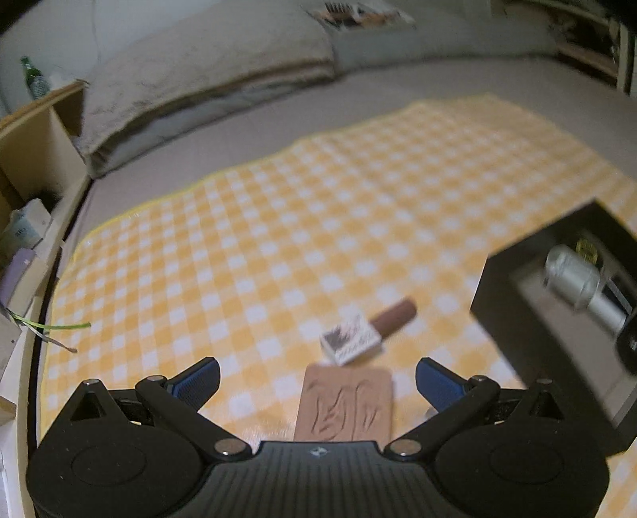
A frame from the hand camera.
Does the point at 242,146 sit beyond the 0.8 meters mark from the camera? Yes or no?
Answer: No.
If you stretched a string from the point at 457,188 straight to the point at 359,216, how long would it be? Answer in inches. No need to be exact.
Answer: About 5 inches, straight-line.
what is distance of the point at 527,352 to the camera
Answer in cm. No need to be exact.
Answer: About 17 centimeters from the camera.
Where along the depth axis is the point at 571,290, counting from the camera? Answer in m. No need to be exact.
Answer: Around 0.20 meters.
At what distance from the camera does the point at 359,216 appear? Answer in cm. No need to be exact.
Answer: Its depth is about 33 centimeters.
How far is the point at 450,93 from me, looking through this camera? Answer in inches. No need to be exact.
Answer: I'd say 21 inches.
